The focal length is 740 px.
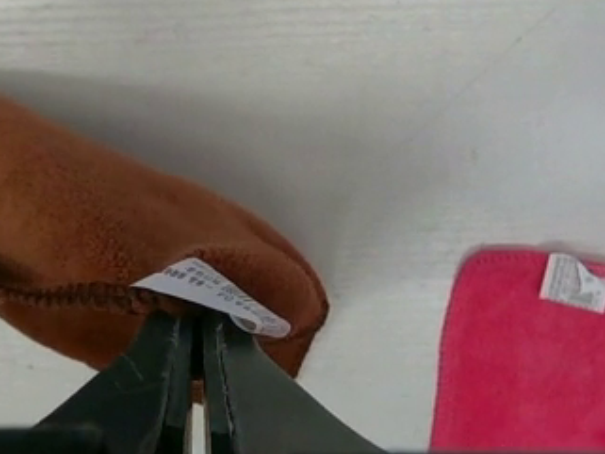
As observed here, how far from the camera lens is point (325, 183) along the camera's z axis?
0.33m

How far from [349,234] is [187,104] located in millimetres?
92

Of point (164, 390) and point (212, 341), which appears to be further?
point (212, 341)

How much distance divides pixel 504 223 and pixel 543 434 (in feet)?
0.32

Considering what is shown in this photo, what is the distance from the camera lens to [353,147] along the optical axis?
325mm

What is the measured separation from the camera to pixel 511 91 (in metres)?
0.32

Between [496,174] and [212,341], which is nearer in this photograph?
[212,341]

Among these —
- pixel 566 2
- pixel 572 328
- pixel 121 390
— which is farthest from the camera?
pixel 572 328

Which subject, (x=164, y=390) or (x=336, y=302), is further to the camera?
(x=336, y=302)

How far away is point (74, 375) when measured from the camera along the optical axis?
1.170ft

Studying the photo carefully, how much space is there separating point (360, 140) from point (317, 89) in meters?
0.03

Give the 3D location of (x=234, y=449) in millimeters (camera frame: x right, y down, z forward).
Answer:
(-7, 22, 73)

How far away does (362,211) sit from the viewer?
33.0cm

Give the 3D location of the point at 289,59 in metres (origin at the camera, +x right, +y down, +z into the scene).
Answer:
(-0.006, -0.072, 0.318)

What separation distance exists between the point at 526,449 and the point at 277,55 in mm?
207

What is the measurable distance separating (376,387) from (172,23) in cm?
18.8

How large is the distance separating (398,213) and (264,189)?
5.9cm

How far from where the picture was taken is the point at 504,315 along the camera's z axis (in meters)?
0.33

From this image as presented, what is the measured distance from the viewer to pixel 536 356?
1.106 ft

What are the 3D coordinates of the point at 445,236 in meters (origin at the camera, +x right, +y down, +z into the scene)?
(0.061, 0.004, 0.331)

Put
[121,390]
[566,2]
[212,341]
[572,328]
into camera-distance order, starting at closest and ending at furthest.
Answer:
[121,390] → [212,341] → [566,2] → [572,328]

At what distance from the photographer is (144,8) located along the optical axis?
0.32 meters

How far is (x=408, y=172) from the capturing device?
0.33 m
